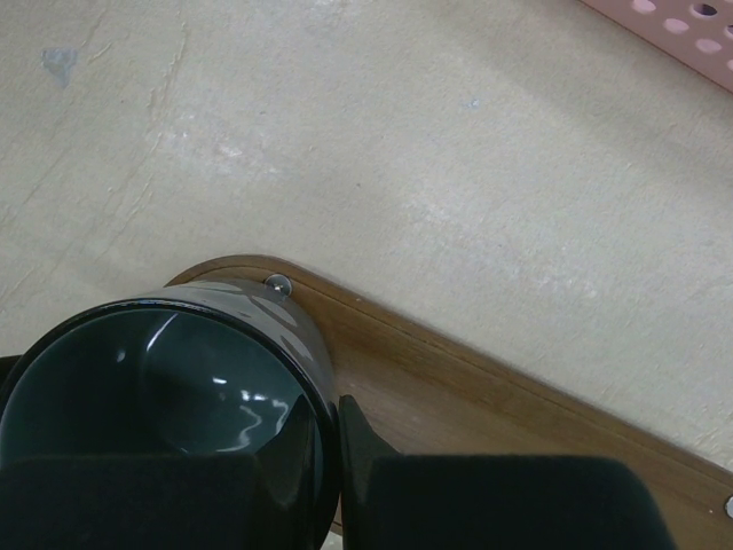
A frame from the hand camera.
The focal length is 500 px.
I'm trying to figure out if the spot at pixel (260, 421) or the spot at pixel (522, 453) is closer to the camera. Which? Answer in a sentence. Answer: When the spot at pixel (260, 421) and the spot at pixel (522, 453) are compared by distance to the camera, the closer is the spot at pixel (260, 421).
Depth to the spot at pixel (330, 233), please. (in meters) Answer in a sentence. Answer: The camera is separated from the spot at pixel (330, 233) by 0.230 m.
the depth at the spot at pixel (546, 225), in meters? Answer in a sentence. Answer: The spot at pixel (546, 225) lies at roughly 0.230 m from the camera.
